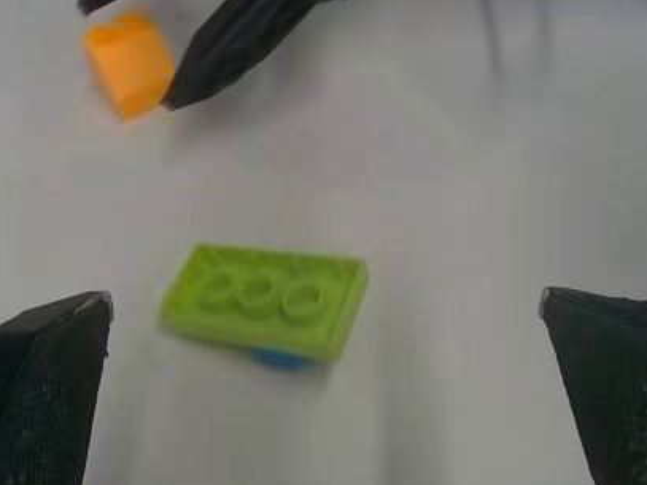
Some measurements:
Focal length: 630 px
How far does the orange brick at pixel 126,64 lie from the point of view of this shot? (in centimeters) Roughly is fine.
26 cm
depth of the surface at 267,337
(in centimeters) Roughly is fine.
18 cm
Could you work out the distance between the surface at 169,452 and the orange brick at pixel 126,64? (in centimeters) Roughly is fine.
16 cm
